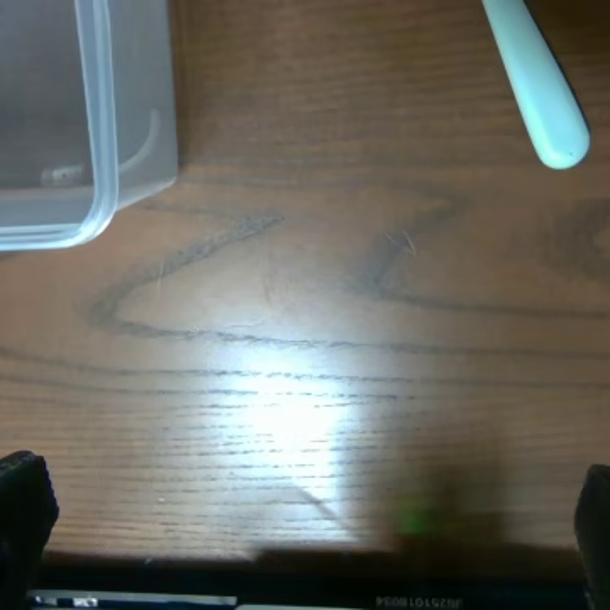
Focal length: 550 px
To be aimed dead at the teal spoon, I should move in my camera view up.
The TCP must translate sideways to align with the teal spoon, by 10 cm to the right.
